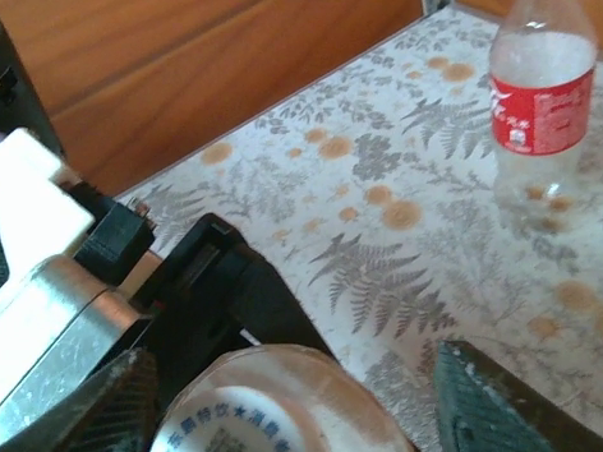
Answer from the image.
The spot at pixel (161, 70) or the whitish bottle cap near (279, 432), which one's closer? The whitish bottle cap near (279, 432)
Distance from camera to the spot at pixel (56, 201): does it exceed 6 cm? Yes
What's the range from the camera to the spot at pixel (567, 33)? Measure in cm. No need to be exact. 32 cm
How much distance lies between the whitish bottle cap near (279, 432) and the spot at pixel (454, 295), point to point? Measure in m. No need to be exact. 0.39 m
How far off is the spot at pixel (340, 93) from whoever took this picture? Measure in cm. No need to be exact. 70 cm
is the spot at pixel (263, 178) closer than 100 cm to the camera Yes
